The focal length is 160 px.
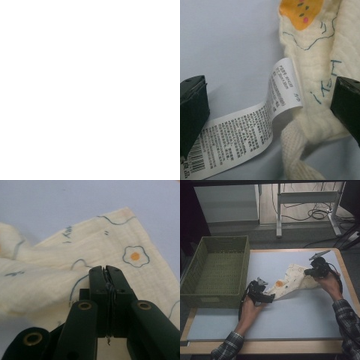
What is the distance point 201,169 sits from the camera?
0.09m

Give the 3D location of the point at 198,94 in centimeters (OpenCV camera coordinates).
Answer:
(-3.5, 0.2, 7.6)

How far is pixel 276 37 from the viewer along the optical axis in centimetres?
12.7

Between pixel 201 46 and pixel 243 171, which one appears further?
pixel 201 46

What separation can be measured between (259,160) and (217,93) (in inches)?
1.91

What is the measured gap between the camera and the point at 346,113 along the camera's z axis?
0.08 metres

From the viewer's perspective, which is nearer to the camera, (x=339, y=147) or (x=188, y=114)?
(x=188, y=114)

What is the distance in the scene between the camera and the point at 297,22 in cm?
10.4

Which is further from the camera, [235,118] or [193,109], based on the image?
[235,118]

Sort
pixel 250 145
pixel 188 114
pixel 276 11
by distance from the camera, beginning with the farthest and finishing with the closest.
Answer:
pixel 276 11 → pixel 250 145 → pixel 188 114

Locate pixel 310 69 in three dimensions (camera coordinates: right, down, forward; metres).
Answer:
(0.023, -0.012, 0.098)

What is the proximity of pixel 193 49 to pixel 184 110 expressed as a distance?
0.220 ft

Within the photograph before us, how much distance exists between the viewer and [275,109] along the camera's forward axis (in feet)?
0.25

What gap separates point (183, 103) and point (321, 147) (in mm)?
75

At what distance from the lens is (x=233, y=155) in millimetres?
90

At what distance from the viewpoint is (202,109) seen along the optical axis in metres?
0.08

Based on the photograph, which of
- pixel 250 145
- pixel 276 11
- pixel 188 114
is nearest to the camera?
pixel 188 114

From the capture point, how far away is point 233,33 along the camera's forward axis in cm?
12.6

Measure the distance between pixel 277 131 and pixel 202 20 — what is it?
10.7cm

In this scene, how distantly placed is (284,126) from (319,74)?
0.04 meters

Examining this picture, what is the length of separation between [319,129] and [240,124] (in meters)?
0.04

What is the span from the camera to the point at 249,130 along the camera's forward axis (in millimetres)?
97

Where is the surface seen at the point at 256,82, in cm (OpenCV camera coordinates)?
(-1.0, -0.5, 10.9)
